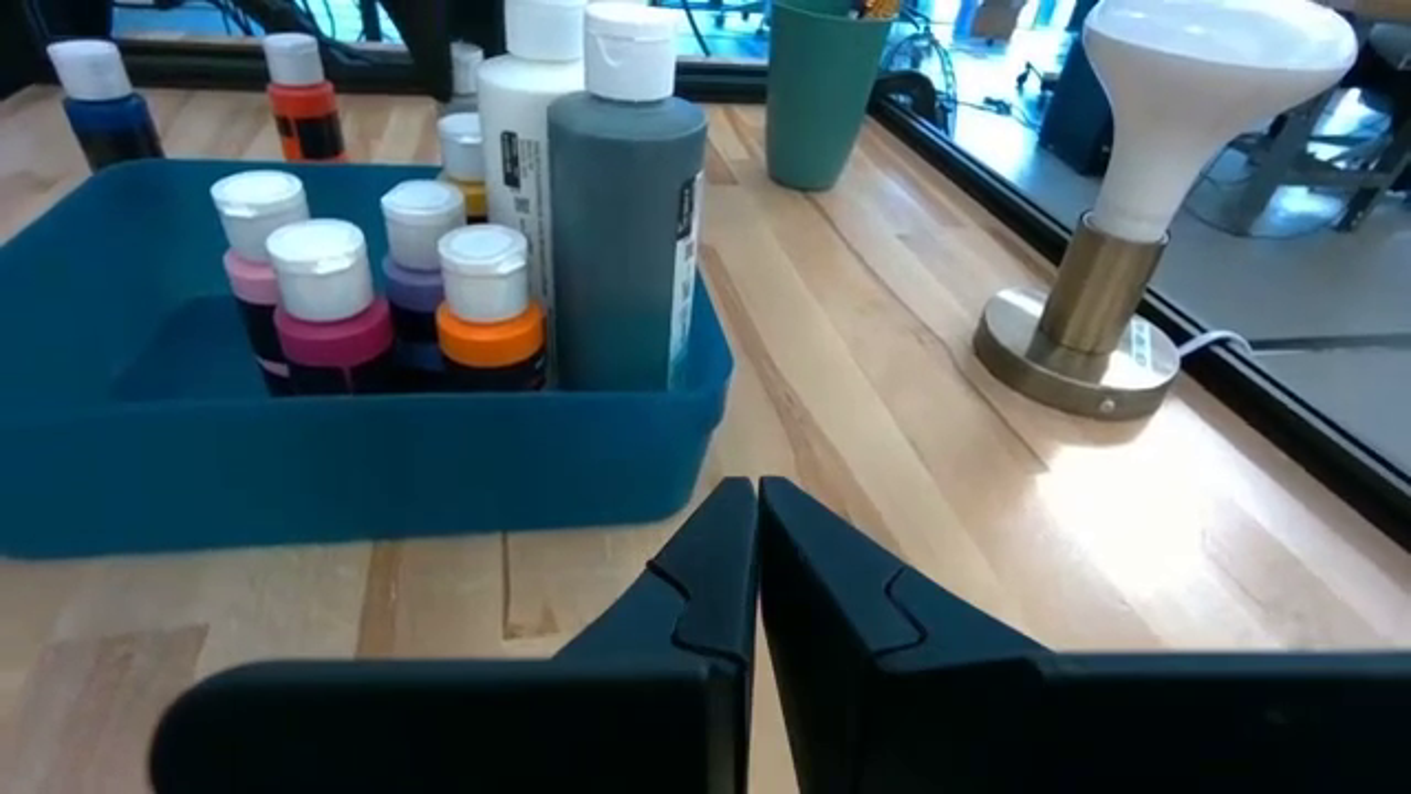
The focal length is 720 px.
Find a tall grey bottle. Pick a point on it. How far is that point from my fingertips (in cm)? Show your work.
Where the fingertips would meet: pixel (770, 516), depth ≈ 10.9 cm
Tall grey bottle: pixel (625, 131), depth ≈ 20.3 cm
Forward = object depth - fingertip depth = 20.3 - 10.9 = 9.4 cm
Right of the fingertips ≈ -3.2 cm
Down from the fingertips ≈ -9.3 cm
Straight-line distance = √(forward² + right² + down²) = √(9.4² + (-3.2)² + (-9.3)²) = 13.6 cm
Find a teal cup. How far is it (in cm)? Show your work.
Location: (825, 45)
Opposite edges: (767, 91), (868, 98)
Apparent size = √((868 - 767)² + (98 - 91)²) = 101 px
Actual size ≈ 7.2 cm
Distance from the camera = focal length · actual size / apparent size = 720 · 7.2 / 101 = 51.3 cm
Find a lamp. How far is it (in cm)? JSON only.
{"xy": [1207, 65], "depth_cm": 25.5}
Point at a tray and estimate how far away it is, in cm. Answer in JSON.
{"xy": [159, 462], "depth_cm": 20.8}
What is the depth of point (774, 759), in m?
0.20
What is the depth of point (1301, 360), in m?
2.28
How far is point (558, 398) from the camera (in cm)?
21.5
